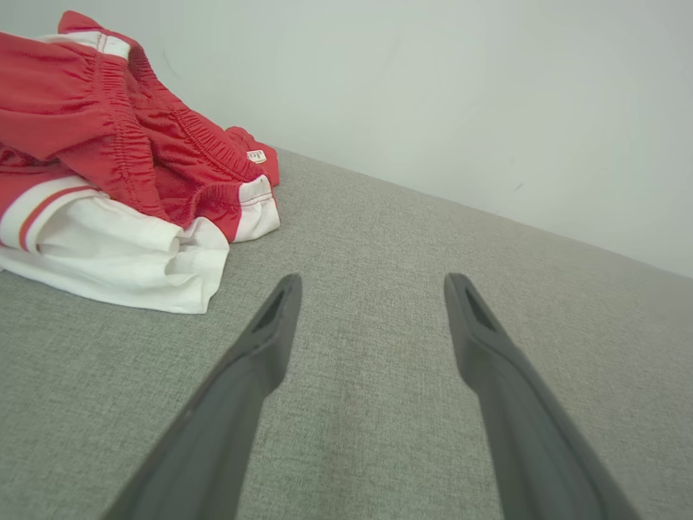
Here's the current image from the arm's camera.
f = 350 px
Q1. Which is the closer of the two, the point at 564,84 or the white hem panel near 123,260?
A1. The white hem panel near 123,260 is the nearer one.

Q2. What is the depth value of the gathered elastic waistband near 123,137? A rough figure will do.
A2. Its depth is about 0.19 meters.

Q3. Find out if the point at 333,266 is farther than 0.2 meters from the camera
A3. Yep

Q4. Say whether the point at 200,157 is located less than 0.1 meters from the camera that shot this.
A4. Nope

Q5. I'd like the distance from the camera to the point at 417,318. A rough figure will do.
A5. Depth: 0.24 meters.

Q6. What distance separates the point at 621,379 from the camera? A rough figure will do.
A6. Somewhere near 0.24 meters.

